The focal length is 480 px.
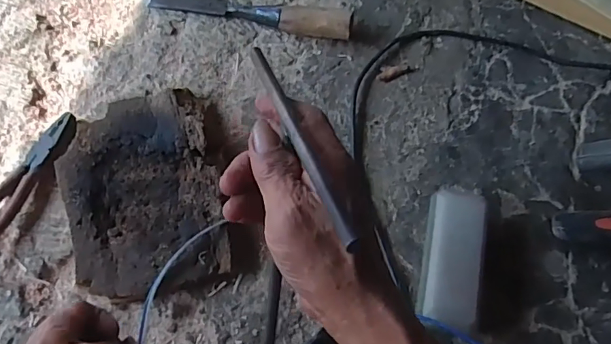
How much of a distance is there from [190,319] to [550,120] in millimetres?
512

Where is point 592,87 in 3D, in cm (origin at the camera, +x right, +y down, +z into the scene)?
(38.5, -11.2, 66.6)

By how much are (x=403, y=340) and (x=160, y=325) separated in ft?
1.113

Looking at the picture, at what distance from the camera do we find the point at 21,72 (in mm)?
614

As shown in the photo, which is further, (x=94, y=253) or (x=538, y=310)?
(x=538, y=310)

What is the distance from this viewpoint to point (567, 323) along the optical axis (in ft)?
1.778

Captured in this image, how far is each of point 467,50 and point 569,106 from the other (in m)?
0.150

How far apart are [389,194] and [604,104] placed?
32.4cm

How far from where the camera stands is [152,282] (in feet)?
1.603

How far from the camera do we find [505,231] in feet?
1.851

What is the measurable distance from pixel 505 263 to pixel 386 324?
350mm

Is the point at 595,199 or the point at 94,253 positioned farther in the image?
the point at 595,199

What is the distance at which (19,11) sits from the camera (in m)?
0.648

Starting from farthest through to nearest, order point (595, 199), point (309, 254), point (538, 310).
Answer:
point (595, 199) → point (538, 310) → point (309, 254)

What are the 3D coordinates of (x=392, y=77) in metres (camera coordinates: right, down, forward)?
(0.113, -0.122, 0.636)

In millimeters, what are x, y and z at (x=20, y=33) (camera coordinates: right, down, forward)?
(-387, -188, 637)

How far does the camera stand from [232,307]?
51.1 cm

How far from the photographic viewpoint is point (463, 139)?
613 millimetres

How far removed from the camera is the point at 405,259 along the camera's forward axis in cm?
55.3

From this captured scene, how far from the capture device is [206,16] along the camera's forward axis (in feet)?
2.156

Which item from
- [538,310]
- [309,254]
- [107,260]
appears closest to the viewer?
[309,254]

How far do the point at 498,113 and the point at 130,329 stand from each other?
0.518m

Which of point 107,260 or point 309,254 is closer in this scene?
point 309,254
